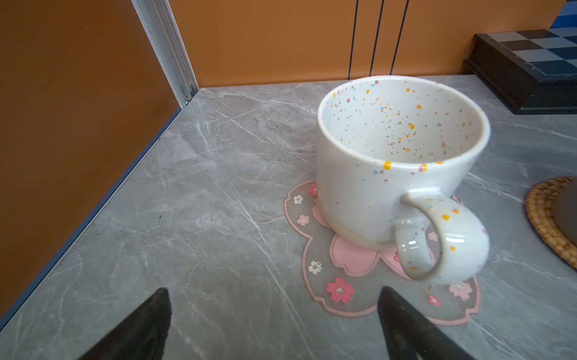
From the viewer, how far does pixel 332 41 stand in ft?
1.25

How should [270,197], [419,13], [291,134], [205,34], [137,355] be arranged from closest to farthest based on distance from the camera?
[137,355], [270,197], [291,134], [419,13], [205,34]

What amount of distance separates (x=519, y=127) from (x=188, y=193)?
1.258 ft

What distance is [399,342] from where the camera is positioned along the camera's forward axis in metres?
0.09

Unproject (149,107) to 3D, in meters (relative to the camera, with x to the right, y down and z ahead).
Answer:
(-0.260, -0.125, 0.379)

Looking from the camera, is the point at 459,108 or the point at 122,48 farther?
the point at 122,48

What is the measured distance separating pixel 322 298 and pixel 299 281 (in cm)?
2.0

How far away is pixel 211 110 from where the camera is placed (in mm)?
357

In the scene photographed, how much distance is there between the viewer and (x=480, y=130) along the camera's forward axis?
0.384ft

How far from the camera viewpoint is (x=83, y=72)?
269 millimetres

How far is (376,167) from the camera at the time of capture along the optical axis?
0.11 metres

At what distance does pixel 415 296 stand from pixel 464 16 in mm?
403

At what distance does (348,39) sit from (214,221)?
36.3 centimetres

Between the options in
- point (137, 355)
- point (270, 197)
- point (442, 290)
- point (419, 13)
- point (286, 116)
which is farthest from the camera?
point (419, 13)

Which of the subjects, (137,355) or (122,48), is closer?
(137,355)

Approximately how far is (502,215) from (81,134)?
473 mm

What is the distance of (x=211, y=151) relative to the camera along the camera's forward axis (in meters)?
0.28

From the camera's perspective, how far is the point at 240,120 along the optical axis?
1.076ft

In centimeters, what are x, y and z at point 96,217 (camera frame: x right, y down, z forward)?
(-21.4, 3.9, 22.5)

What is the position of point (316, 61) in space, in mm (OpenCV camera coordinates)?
(52, -209, 407)

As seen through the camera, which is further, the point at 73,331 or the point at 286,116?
the point at 286,116

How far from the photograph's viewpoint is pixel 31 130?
8.68 inches

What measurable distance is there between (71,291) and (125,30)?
36.1 cm
